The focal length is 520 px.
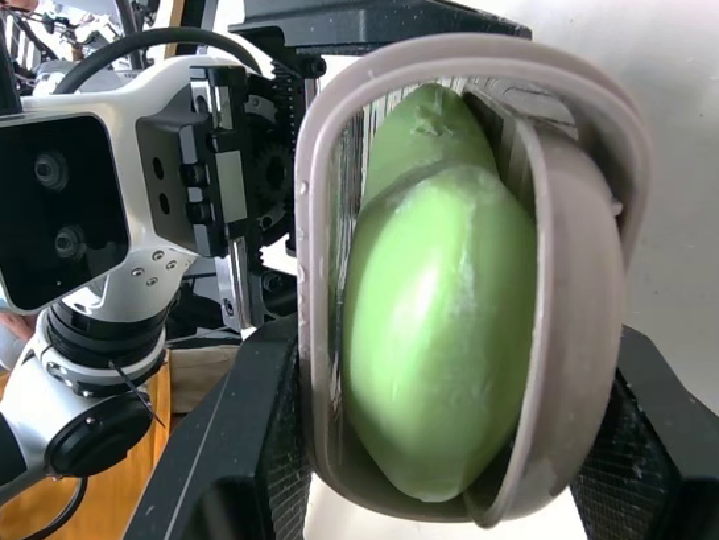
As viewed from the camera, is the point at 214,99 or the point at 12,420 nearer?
the point at 214,99

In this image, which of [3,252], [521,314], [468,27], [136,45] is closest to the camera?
[521,314]

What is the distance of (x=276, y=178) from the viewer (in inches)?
6.58

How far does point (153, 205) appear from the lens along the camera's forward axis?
16.6 cm

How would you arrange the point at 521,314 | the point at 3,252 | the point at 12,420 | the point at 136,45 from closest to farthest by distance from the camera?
1. the point at 521,314
2. the point at 3,252
3. the point at 136,45
4. the point at 12,420

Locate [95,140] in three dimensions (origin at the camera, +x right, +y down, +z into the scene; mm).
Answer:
(-70, -34, 141)

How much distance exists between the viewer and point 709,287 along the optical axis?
12.3 cm

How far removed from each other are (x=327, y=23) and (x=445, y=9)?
0.081 ft

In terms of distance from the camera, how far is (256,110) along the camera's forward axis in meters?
0.160

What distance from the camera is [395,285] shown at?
0.060m

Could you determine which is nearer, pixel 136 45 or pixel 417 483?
pixel 417 483

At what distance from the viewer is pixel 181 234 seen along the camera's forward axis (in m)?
0.160

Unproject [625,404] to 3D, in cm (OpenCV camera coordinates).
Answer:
(3.3, 1.7, 6.1)

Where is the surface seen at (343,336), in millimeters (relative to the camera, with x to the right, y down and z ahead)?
(-2, 9, 67)

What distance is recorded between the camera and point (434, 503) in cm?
6.9

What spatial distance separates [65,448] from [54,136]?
23.9 centimetres

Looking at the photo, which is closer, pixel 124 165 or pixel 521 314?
pixel 521 314

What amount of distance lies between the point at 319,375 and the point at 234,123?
10.3 centimetres

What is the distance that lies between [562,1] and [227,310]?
15.6 centimetres

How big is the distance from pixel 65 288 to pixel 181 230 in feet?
0.119

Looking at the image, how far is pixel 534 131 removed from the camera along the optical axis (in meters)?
0.063

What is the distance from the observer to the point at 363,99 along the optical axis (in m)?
0.062
